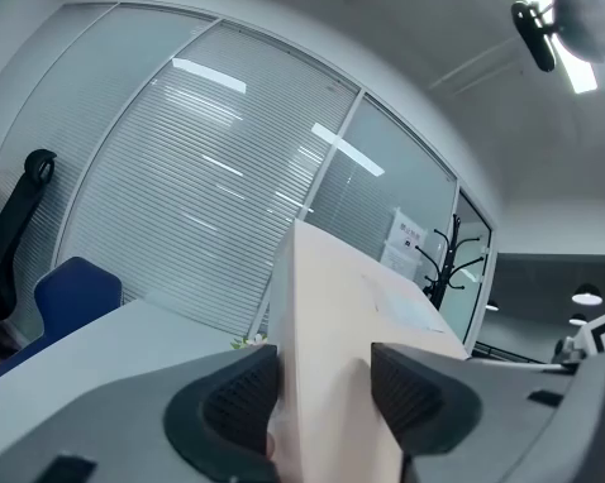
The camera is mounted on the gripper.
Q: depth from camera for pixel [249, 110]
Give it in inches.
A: ~33.3 in.
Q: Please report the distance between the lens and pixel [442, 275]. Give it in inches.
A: ~32.8 in.
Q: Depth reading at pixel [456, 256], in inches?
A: ~52.2 in.
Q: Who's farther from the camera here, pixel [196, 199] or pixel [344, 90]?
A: Pixel [344, 90].
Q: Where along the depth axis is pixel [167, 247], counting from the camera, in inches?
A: ~29.0 in.
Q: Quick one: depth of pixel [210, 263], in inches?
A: ~31.1 in.
